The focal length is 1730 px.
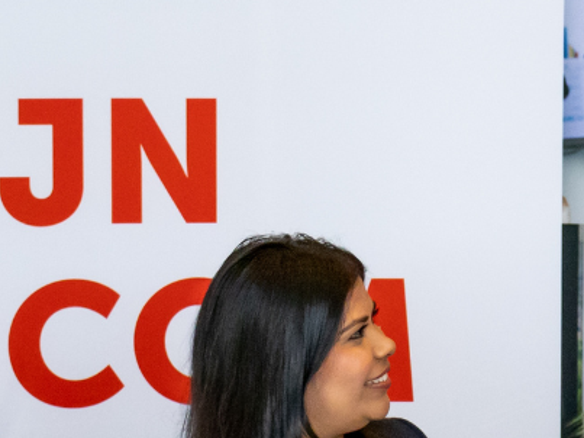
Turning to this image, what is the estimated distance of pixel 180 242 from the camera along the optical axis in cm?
322

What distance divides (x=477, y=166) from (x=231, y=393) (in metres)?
1.12

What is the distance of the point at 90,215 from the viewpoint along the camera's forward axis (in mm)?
3223

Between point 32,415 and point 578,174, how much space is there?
1110 millimetres

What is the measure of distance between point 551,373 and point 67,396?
0.88 meters

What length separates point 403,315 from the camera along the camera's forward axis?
315 centimetres

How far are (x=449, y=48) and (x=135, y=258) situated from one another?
686 millimetres

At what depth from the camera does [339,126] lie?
317 cm

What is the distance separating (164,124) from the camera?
321 cm

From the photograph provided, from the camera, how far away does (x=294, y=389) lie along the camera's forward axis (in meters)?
2.15

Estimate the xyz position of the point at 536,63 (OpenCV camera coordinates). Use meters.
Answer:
(0.44, -0.28, 3.12)

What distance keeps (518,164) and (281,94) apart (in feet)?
1.46

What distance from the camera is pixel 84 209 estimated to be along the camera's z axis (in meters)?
3.22

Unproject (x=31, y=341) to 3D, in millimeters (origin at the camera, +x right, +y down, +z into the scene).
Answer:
(-458, 222, 3222)

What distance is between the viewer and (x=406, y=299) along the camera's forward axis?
3.15 m

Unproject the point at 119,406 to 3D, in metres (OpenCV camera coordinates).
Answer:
(-0.31, 0.34, 3.24)

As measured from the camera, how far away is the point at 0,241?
3.23 meters

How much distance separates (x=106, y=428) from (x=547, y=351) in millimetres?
814
